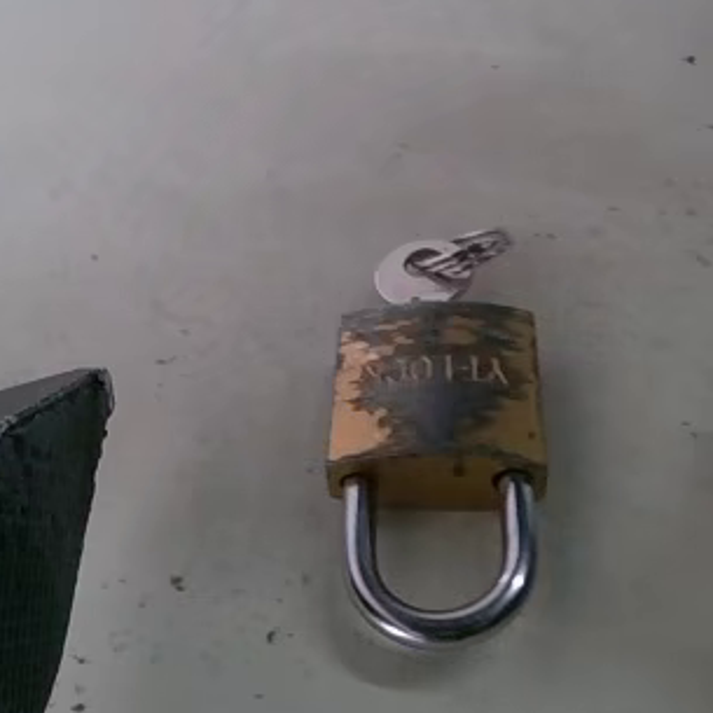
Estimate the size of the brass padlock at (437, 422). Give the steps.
Real size ≈ 4.0 cm
Edges: (437, 302), (437, 646)
Size in pixels = 646 - 302 = 344 px
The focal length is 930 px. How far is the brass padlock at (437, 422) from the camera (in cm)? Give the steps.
Distance = focal length × real size / size in pixels = 930 × 4.0 / 344 = 10.8 cm
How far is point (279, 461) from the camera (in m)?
0.110
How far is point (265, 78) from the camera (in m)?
0.169
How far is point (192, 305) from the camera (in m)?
0.130
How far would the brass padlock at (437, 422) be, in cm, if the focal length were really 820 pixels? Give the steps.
Distance = focal length × real size / size in pixels = 820 × 4.0 / 344 = 9.5 cm
